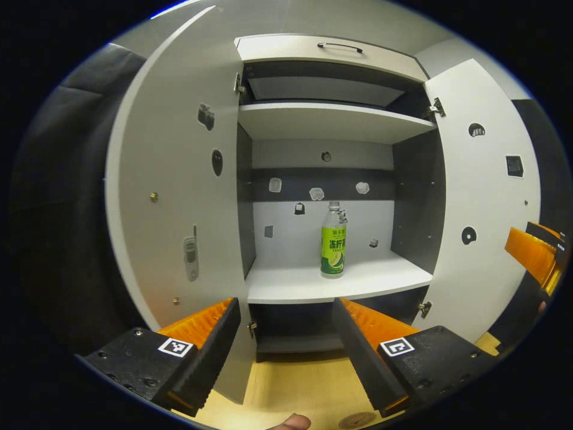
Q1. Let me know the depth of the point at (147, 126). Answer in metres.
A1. Approximately 0.092 m.

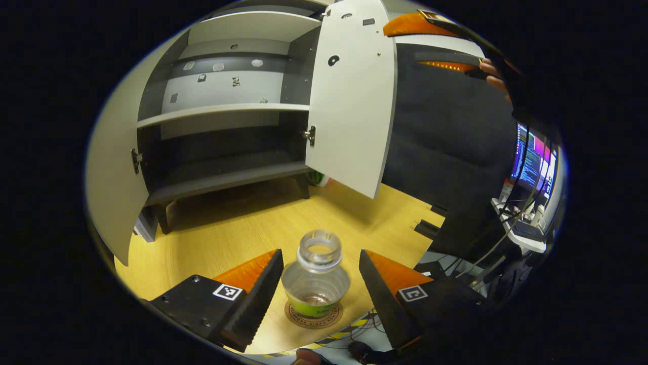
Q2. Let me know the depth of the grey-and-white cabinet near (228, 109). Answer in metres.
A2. Approximately 0.267 m.

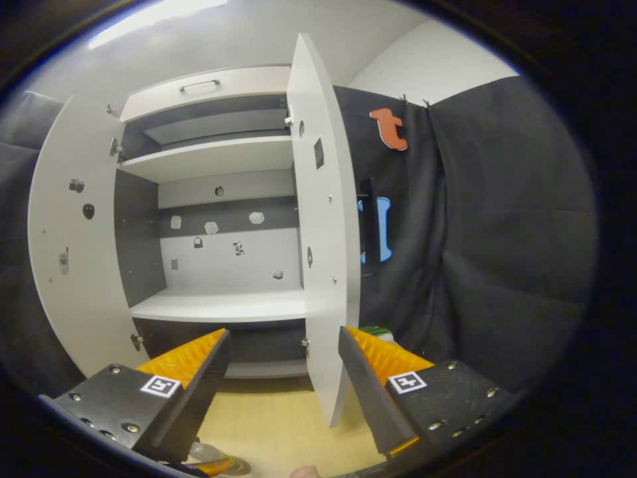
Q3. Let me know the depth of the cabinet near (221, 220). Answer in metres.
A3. Approximately 0.686 m.

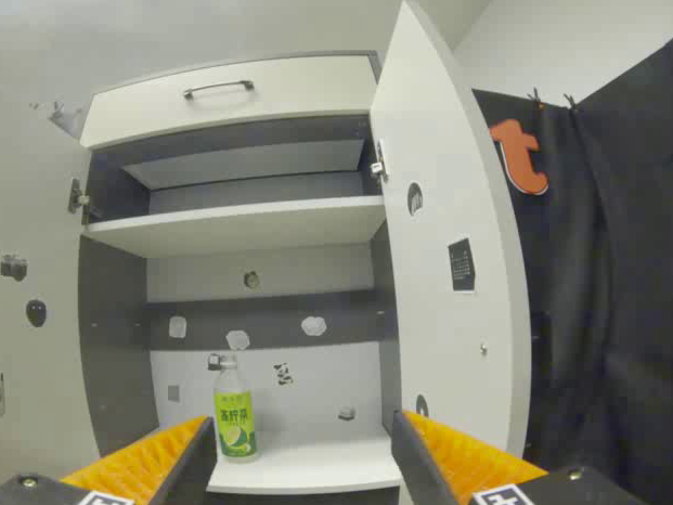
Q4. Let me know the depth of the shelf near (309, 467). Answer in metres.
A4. Approximately 0.487 m.

